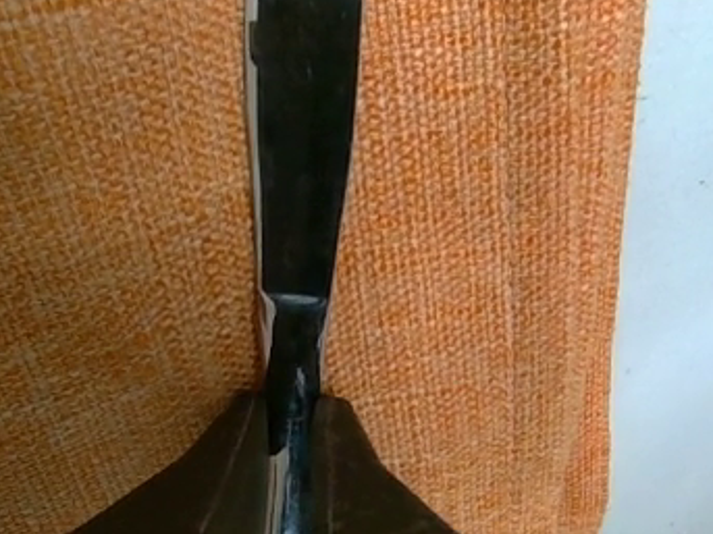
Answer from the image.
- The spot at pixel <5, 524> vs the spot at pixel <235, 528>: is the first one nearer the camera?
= No.
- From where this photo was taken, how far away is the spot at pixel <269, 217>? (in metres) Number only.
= 0.126
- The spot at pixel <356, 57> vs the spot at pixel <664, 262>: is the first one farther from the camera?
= No.
